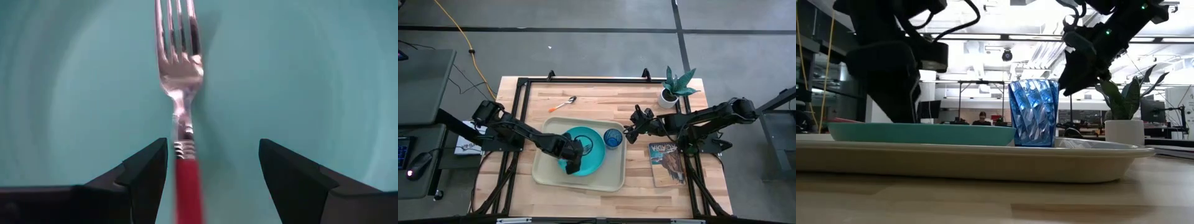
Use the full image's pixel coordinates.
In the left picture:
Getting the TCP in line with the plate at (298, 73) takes 54 mm to the right and 35 mm up.
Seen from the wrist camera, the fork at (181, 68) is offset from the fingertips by 22 mm to the left.
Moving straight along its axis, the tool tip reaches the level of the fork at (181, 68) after 26 mm.
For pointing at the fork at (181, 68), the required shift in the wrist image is up.
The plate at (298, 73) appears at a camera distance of 131 mm.
